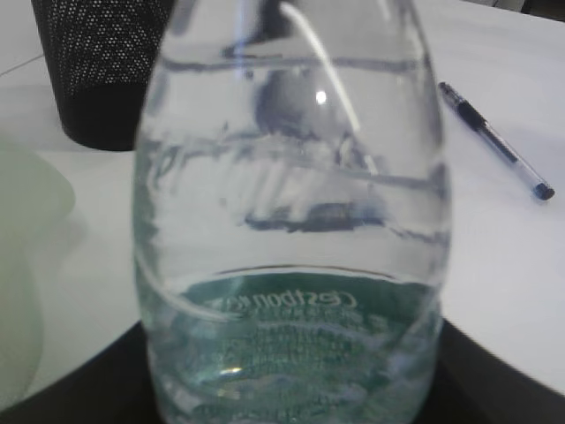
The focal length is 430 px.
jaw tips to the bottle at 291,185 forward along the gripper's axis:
0.154 m
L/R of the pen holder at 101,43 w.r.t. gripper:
left
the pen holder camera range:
0.225 m
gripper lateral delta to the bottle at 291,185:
right 0.002 m
